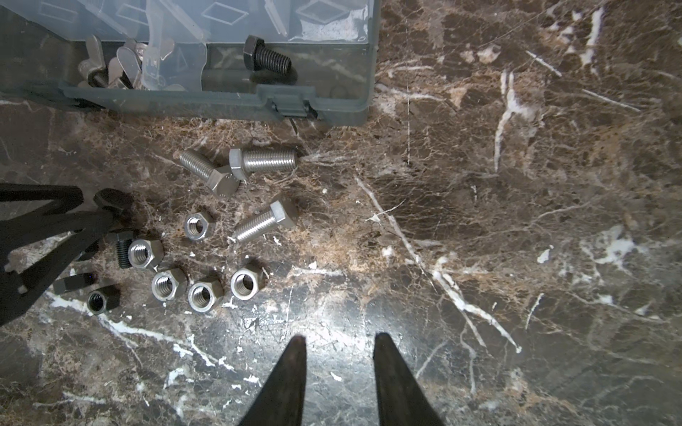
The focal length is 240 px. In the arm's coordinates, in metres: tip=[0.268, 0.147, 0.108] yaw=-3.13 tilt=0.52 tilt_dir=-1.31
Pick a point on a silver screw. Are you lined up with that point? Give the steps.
Silver screw: pixel (282, 215)
Spot straight below the gripper: (358, 284)
Error right in the picture ~ -0.054 m
Error up in the picture ~ 0.052 m
Picture right, in the arm's axes = (cos(yaw), sin(yaw)) = (cos(-3.13), sin(-3.13)) = (-1.000, -0.012)
Picture up, in the arm's axes = (-sin(yaw), cos(yaw)) = (0.012, -1.000)
Move = error right * picture right + error up * picture up = -0.054 * (-1.000, -0.012) + 0.052 * (0.012, -1.000) = (0.055, -0.051) m
New position = tip + move = (0.268, 0.147) + (0.055, -0.051) = (0.323, 0.096) m
Distance to move = sqrt(0.055**2 + (-0.051)**2) = 0.075 m
Lined up (within 0.02 m)? 0.075 >= 0.02, so no
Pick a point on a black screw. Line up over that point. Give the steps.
Black screw: pixel (261, 58)
Spot straight below the gripper: (358, 284)
Error right in the picture ~ -0.074 m
Error up in the picture ~ 0.166 m
Picture right, in the arm's axes = (cos(yaw), sin(yaw)) = (cos(-3.13), sin(-3.13)) = (-1.000, -0.012)
Picture up, in the arm's axes = (-sin(yaw), cos(yaw)) = (0.012, -1.000)
Move = error right * picture right + error up * picture up = -0.074 * (-1.000, -0.012) + 0.166 * (0.012, -1.000) = (0.076, -0.165) m
New position = tip + move = (0.268, 0.147) + (0.076, -0.165) = (0.344, -0.018) m
Distance to move = sqrt(0.076**2 + (-0.165)**2) = 0.182 m
Lined up before moving (within 0.02 m)? 0.182 >= 0.02, so no
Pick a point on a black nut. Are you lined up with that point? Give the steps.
Black nut: pixel (103, 298)
Spot straight below the gripper: (358, 284)
Error right in the picture ~ -0.225 m
Error up in the picture ~ -0.017 m
Picture right, in the arm's axes = (cos(yaw), sin(yaw)) = (cos(-3.13), sin(-3.13)) = (-1.000, -0.012)
Picture up, in the arm's axes = (-sin(yaw), cos(yaw)) = (0.012, -1.000)
Move = error right * picture right + error up * picture up = -0.225 * (-1.000, -0.012) + (-0.017) * (0.012, -1.000) = (0.225, 0.020) m
New position = tip + move = (0.268, 0.147) + (0.225, 0.020) = (0.493, 0.167) m
Distance to move = sqrt(0.225**2 + 0.020**2) = 0.226 m
Lined up (within 0.02 m)? 0.226 >= 0.02, so no
